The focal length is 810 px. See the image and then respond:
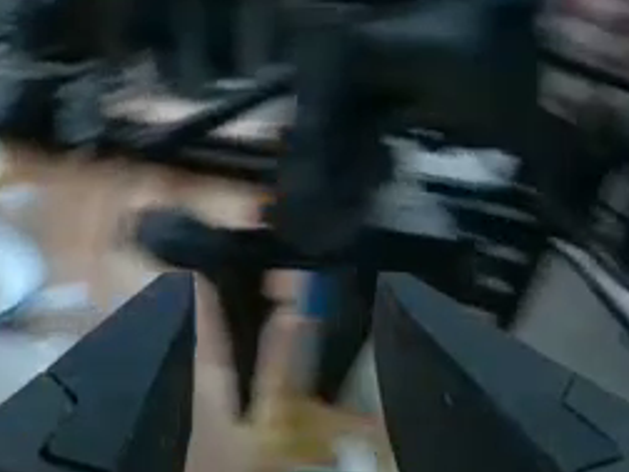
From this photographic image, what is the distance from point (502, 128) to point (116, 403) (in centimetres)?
28.8

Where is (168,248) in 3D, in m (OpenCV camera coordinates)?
(-0.064, 0.005, 0.348)

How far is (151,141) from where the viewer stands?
823 millimetres

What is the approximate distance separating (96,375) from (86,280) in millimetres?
506

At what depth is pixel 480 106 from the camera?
1.068 ft

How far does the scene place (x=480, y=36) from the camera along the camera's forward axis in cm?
32.0

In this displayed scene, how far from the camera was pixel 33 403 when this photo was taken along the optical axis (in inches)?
2.66

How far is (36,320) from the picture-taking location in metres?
0.36

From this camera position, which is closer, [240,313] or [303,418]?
[240,313]

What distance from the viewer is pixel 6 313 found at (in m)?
0.33

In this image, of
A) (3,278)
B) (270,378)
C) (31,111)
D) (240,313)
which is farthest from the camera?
(31,111)

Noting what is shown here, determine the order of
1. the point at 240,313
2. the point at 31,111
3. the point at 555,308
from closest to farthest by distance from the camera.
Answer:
the point at 240,313 → the point at 31,111 → the point at 555,308

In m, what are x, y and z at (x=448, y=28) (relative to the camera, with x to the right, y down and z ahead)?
(0.051, -0.081, 0.318)

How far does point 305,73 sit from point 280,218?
0.07m

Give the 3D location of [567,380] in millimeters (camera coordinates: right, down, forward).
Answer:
(23, 13, 78)

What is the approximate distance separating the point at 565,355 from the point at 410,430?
105.96 inches

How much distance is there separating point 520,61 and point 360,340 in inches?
6.32

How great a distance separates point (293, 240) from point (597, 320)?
273.3 cm

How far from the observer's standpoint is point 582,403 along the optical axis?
74 millimetres

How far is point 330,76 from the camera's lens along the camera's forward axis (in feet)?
1.20

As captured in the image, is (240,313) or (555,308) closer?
(240,313)

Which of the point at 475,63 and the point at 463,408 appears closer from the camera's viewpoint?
the point at 463,408

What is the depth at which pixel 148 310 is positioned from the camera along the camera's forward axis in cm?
9.1
